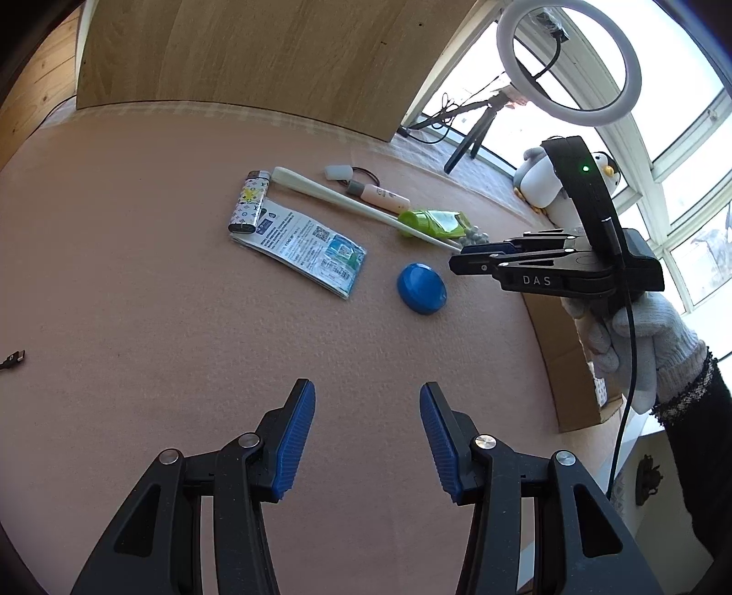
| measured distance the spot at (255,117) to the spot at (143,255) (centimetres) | 25 |
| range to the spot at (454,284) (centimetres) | 30 |
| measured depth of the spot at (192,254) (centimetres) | 18 |
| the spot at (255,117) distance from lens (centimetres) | 29 |
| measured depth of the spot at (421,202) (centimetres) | 34 |
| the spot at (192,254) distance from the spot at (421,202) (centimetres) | 28 |
